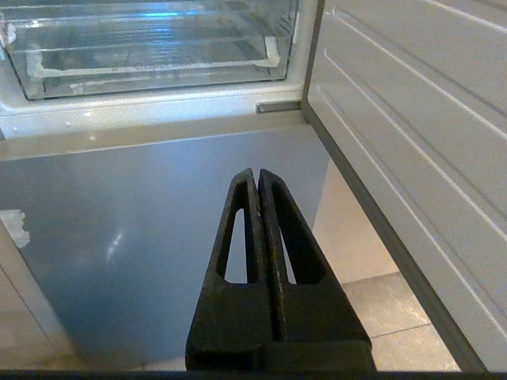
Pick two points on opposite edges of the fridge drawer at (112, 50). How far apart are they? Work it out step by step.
Real span ≈ 44.4 cm
Edges: (4, 50), (290, 50)
Span in pixels = 290 − 4 = 286 px
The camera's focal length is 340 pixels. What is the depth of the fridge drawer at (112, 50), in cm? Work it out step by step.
Distance from the camera = focal length × real span ÷ span in pixels = 340 × 44.4 ÷ 286 = 52.8 cm
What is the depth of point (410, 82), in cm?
29.8
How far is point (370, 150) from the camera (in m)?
0.369
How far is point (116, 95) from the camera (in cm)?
54.8
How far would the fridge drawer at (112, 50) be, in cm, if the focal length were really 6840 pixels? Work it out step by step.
Distance from the camera = focal length × real span ÷ span in pixels = 6840 × 44.4 ÷ 286 = 1061.9 cm
